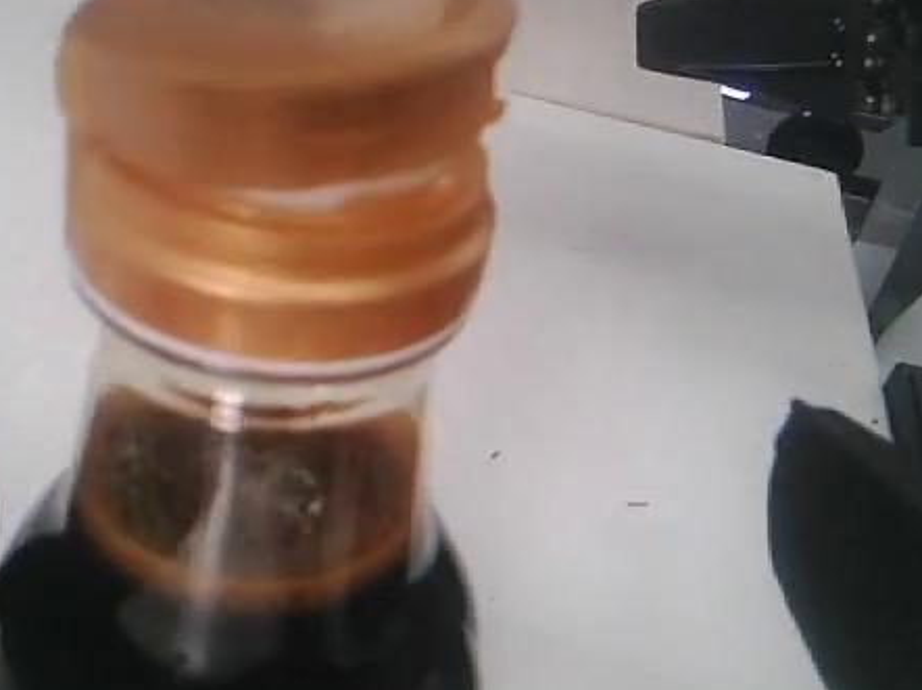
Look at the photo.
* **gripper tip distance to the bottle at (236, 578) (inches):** 1.0
